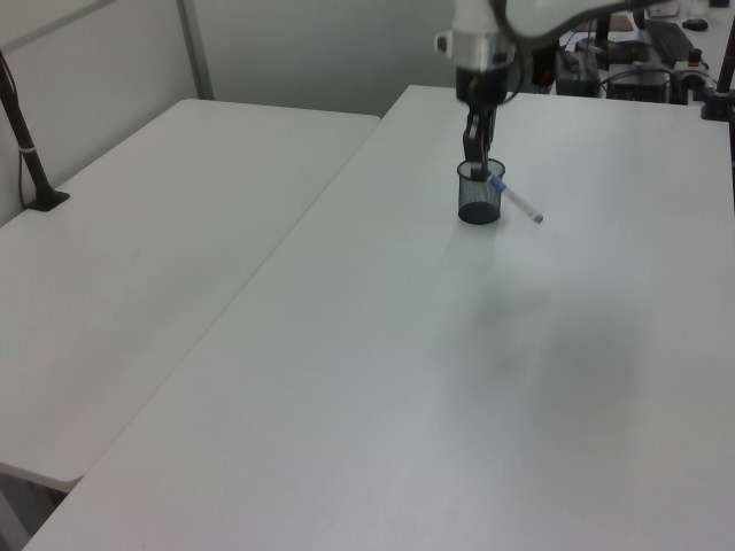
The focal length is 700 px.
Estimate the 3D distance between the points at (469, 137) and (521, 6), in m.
0.222
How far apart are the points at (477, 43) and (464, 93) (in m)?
0.079
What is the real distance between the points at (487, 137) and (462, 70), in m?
0.105
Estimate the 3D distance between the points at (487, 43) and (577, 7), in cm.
15.9
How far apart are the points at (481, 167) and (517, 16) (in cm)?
28.4
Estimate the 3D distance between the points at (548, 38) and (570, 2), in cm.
4.8
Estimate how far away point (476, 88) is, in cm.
99.4
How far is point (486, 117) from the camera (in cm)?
103.1
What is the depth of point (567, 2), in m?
0.811
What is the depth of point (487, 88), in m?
0.992
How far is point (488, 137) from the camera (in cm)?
104.4
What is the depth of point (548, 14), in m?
0.819
